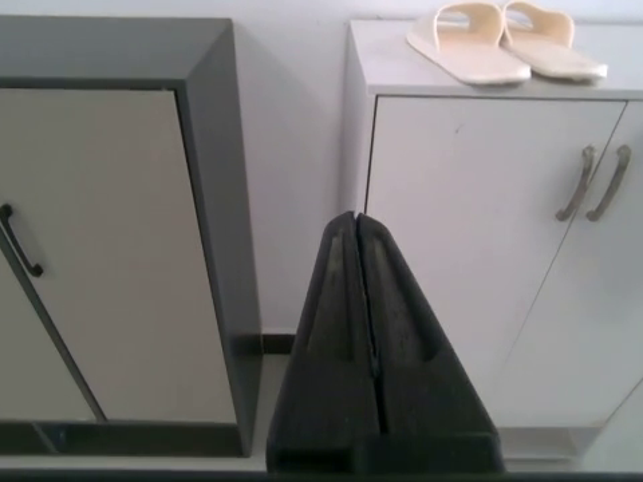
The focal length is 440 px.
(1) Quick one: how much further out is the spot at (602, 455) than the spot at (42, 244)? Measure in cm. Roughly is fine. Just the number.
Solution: 33
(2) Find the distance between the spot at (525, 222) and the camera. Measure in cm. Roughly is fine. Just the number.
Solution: 53
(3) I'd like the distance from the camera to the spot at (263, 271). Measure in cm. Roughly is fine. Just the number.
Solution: 88
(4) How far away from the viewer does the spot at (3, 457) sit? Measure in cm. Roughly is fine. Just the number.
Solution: 82
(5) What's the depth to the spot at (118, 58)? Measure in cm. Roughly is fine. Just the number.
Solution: 45
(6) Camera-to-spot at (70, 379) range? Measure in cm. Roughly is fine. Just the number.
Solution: 66
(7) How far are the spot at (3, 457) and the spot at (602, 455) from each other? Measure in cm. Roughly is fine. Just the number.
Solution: 114
